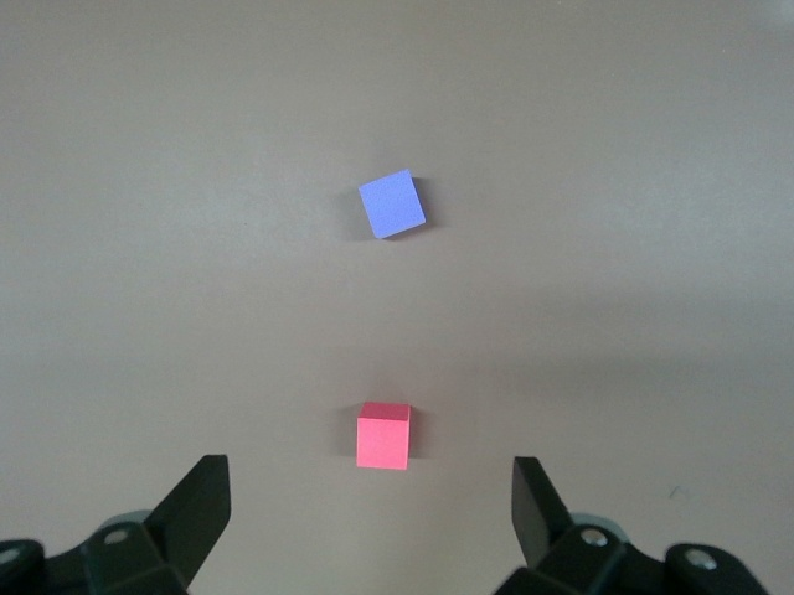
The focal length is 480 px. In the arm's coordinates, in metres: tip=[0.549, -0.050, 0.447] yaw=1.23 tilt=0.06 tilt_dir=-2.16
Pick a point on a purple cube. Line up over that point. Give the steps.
Purple cube: at (392, 203)
Going straight down, the gripper lands at: (413, 325)
Error right in the picture ≈ -0.019 m
Error up in the picture ≈ 0.145 m
Picture right, in the arm's axes = (cos(yaw), sin(yaw)) = (cos(1.23), sin(1.23)) = (0.334, 0.942)
Picture up, in the arm's axes = (-sin(yaw), cos(yaw)) = (-0.942, 0.334)
Move = error right × picture right + error up × picture up = -0.019 × (0.334, 0.942) + 0.145 × (-0.942, 0.334) = (-0.143, 0.031) m
Goal = tip + move = (0.549, -0.050) + (-0.143, 0.031) = (0.406, -0.019) m
Distance to move = √((-0.143)² + 0.031²) = 0.146 m
Lined up before the move (within 0.02 m)? 0.146 ≥ 0.02, so no
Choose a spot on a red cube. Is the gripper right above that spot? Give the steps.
Red cube: at (383, 435)
Going straight down, the gripper lands at: (413, 325)
Error right in the picture ≈ -0.035 m
Error up in the picture ≈ -0.127 m
Picture right, in the arm's axes = (cos(yaw), sin(yaw)) = (cos(1.23), sin(1.23)) = (0.334, 0.942)
Picture up, in the arm's axes = (-sin(yaw), cos(yaw)) = (-0.942, 0.334)
Move = error right × picture right + error up × picture up = -0.035 × (0.334, 0.942) + (-0.127) × (-0.942, 0.334) = (0.108, -0.075) m
Goal = tip + move = (0.549, -0.050) + (0.108, -0.075) = (0.657, -0.125) m
Distance to move = √(0.108² + (-0.075)²) = 0.131 m
Lined up (within 0.02 m)? 0.131 ≥ 0.02, so no
